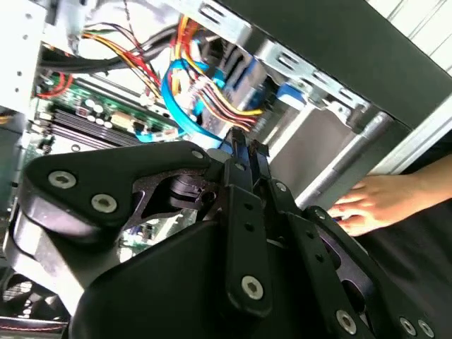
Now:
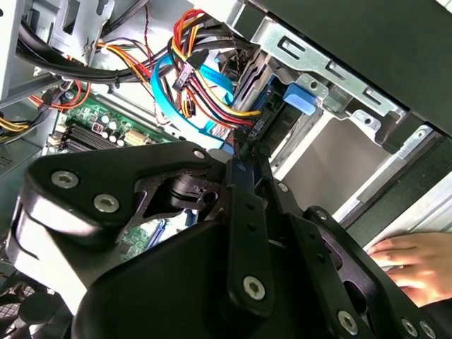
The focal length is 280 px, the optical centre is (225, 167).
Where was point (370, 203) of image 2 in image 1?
[342, 170]
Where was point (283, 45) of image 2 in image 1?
[280, 59]
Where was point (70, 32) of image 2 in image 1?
[53, 23]
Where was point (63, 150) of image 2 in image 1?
[48, 136]
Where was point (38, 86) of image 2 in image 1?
hidden
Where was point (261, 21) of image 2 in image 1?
[263, 40]
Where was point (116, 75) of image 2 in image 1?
[106, 65]
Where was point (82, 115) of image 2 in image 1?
[64, 100]
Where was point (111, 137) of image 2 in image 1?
[97, 120]
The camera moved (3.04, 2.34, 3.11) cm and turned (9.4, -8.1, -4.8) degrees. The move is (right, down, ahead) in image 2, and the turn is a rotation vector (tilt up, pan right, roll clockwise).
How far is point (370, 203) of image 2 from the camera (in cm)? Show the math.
Match in image 1: (342, 170)
Lens distortion: small
With the camera's turn undone = (342, 170) rotated by (-9.4, 8.1, 4.8) degrees = (392, 231)
Shift in y = 231 - 203 = 28 px
Pixels from centre = 231 - 167 = 64 px
Depth = (focal length · move down - pixels from centre · move ahead) / shift = (280 · 2.34 - 64 · 3.11) / 28 = (655.2 - 199.04) / 28 = 456.16 / 28 = 16.3 cm
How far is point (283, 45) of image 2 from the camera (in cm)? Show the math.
Match in image 1: (280, 59)
Lens distortion: small
With the camera's turn undone = (280, 59) rotated by (-9.4, 8.1, 4.8) degrees = (326, 112)
Shift in y = 112 - 45 = 67 px
Pixels from centre = 112 - 167 = -55 px
Depth = (focal length · move down - pixels from centre · move ahead) / shift = (280 · 2.34 - (-55) · 3.11) / 67 = (655.2 - (-171.05)) / 67 = 826.25 / 67 = 12.3 cm
